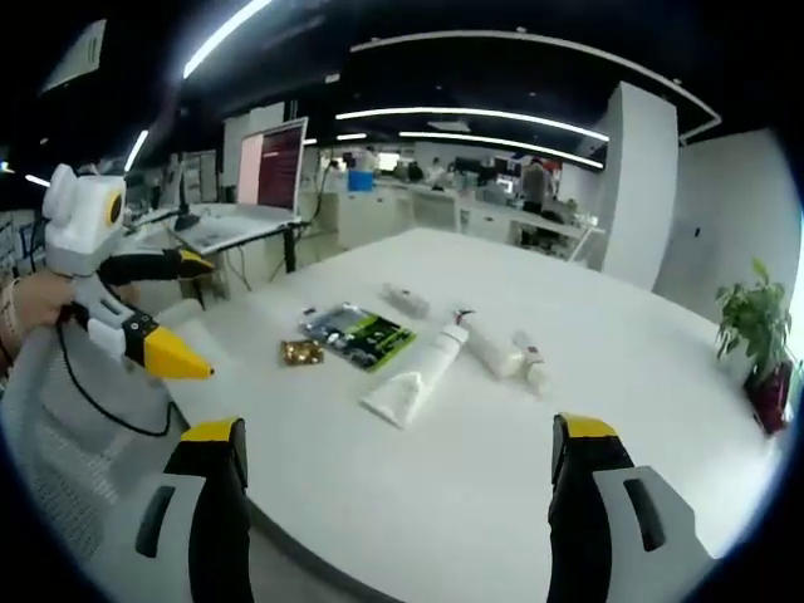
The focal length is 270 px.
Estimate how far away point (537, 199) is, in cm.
336.7
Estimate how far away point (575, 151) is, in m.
3.820
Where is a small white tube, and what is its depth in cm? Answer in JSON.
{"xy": [400, 396], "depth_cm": 29.3}
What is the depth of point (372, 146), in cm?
493.3
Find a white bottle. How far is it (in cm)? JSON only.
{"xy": [495, 351], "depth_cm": 35.0}
